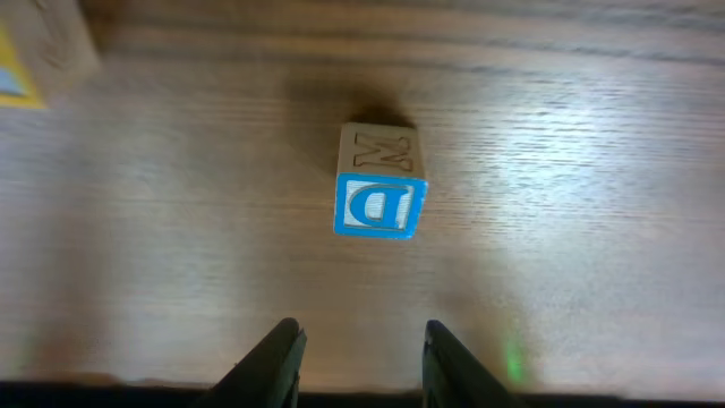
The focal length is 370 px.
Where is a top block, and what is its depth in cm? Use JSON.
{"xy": [381, 173], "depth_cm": 11.8}
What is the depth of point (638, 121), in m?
0.14
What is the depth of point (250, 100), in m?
0.13
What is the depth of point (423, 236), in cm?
18.3
